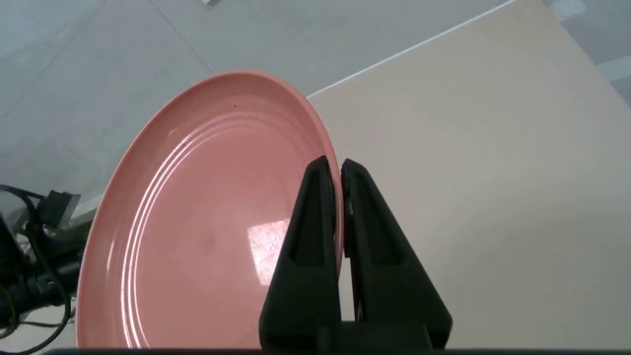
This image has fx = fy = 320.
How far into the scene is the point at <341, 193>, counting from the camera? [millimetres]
Approx. 106 millimeters
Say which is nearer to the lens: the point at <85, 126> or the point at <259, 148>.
The point at <259, 148>
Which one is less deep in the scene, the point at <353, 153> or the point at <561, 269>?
The point at <561, 269>
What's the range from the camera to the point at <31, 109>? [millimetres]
Approx. 998 millimeters
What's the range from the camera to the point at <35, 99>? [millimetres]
Approx. 956 millimeters
